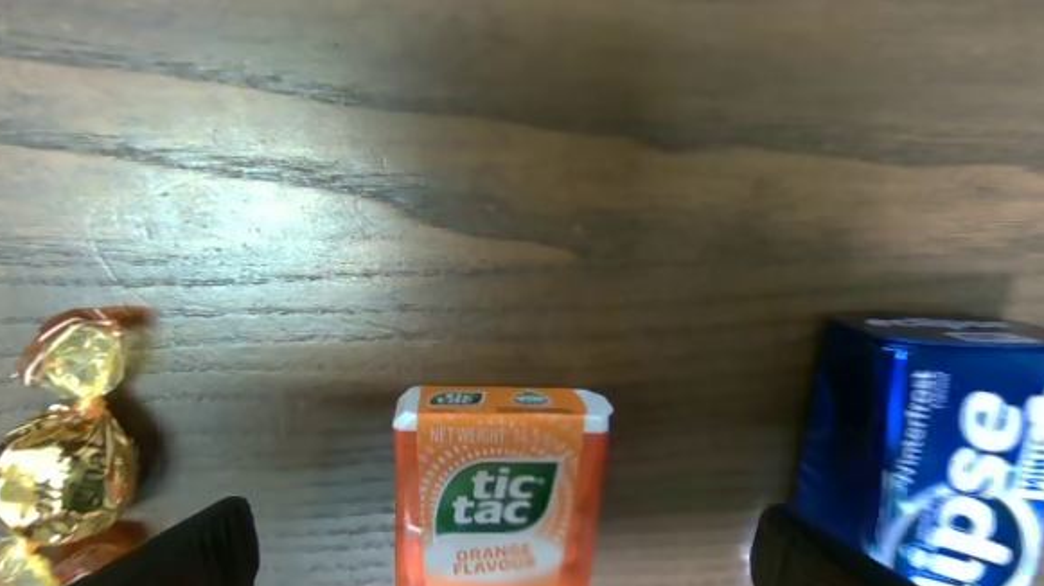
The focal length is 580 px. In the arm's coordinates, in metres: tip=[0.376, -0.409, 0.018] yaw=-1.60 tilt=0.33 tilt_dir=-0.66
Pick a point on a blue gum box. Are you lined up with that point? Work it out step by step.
Blue gum box: pixel (937, 470)
Going straight down, the gripper lands at: (490, 526)
Error right in the image ≈ 0.077 m
Error up in the image ≈ 0.009 m
Image right, in the arm's axes = (cos(yaw), sin(yaw)) = (cos(-1.60), sin(-1.60)) = (-0.029, -1.000)
Image up, in the arm's axes = (-sin(yaw), cos(yaw)) = (1.000, -0.029)
Move = error right × image right + error up × image up = 0.077 × (-0.029, -1.000) + 0.009 × (1.000, -0.029) = (0.007, -0.077) m
New position = tip + move = (0.376, -0.409) + (0.007, -0.077) = (0.383, -0.486) m
Length of the move = √(0.007² + (-0.077)²) = 0.077 m
Lined up (within 0.02 m)? 0.077 ≥ 0.02, so no
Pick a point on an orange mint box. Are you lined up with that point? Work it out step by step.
Orange mint box: pixel (505, 513)
Going straight down, the gripper lands at: (490, 526)
Error right in the image ≈ 0.003 m
Error up in the image ≈ 0.002 m
Image right, in the arm's axes = (cos(yaw), sin(yaw)) = (cos(-1.60), sin(-1.60)) = (-0.029, -1.000)
Image up, in the arm's axes = (-sin(yaw), cos(yaw)) = (1.000, -0.029)
Move = error right × image right + error up × image up = 0.003 × (-0.029, -1.000) + 0.002 × (1.000, -0.029) = (0.002, -0.003) m
New position = tip + move = (0.376, -0.409) + (0.002, -0.003) = (0.378, -0.412) m
Length of the move = √(0.002² + (-0.003)²) = 0.004 m
Lined up (within 0.02 m)? 0.004 < 0.02, so yes
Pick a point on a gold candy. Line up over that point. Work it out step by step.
Gold candy: pixel (63, 457)
Going straight down, the gripper lands at: (490, 526)
Error right in the image ≈ -0.074 m
Error up in the image ≈ 0.011 m
Image right, in the arm's axes = (cos(yaw), sin(yaw)) = (cos(-1.60), sin(-1.60)) = (-0.029, -1.000)
Image up, in the arm's axes = (-sin(yaw), cos(yaw)) = (1.000, -0.029)
Move = error right × image right + error up × image up = -0.074 × (-0.029, -1.000) + 0.011 × (1.000, -0.029) = (0.013, 0.074) m
New position = tip + move = (0.376, -0.409) + (0.013, 0.074) = (0.389, -0.335) m
Length of the move = √(0.013² + 0.074²) = 0.075 m
Lined up already (within 0.02 m)? 0.075 ≥ 0.02, so no
